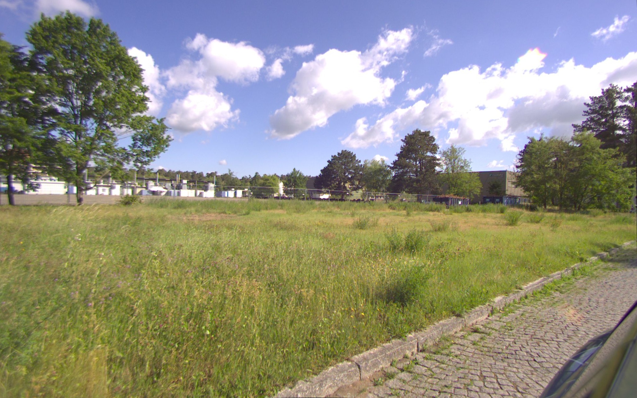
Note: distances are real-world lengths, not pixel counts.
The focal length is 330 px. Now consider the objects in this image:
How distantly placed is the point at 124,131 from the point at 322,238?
19.5 metres

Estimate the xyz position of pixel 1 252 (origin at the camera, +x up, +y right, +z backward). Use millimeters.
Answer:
(-882, -5040, -5301)

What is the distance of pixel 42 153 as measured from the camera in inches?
686

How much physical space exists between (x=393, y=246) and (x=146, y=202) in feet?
67.5

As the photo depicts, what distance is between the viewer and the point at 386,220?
18.6 m

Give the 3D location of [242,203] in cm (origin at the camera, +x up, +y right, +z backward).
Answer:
(-63, -568, -2598)

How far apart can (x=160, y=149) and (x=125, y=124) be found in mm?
2532

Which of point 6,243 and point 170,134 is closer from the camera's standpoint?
point 6,243

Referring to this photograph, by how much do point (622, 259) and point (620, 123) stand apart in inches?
2359

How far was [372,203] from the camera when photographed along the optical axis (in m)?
37.6

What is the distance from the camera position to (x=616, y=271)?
7524 millimetres

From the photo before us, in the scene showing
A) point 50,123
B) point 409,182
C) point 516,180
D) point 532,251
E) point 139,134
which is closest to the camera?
point 532,251

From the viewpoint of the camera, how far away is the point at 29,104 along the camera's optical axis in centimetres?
1943

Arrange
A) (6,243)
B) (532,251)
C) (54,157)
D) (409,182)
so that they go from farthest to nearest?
(409,182), (54,157), (532,251), (6,243)

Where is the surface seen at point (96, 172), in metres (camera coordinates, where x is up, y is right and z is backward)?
(1.39, -13.96, -21.08)

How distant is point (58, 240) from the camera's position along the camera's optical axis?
6774 millimetres

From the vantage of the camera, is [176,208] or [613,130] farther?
[613,130]

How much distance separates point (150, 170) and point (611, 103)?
225ft

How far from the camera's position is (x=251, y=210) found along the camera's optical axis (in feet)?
68.8

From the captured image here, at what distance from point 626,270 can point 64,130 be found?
28333 millimetres

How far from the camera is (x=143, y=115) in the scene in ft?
74.4

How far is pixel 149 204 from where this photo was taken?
23046 millimetres

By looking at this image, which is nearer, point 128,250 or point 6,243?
point 128,250
